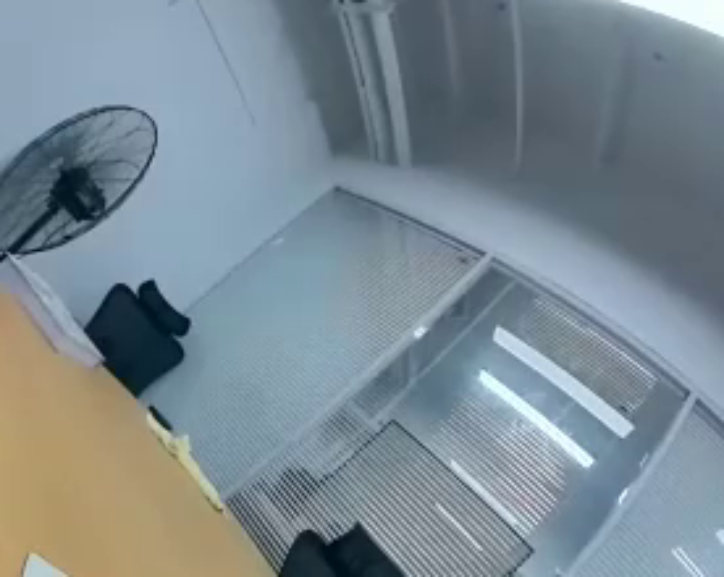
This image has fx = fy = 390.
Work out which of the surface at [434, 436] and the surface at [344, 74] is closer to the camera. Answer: Comparing the surface at [434, 436] with the surface at [344, 74], the nearer to the camera is the surface at [434, 436].
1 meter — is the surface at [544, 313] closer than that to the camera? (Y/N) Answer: N
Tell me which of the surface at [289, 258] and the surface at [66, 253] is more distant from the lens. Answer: Of the surface at [289, 258] and the surface at [66, 253], the one sitting further away is the surface at [289, 258].
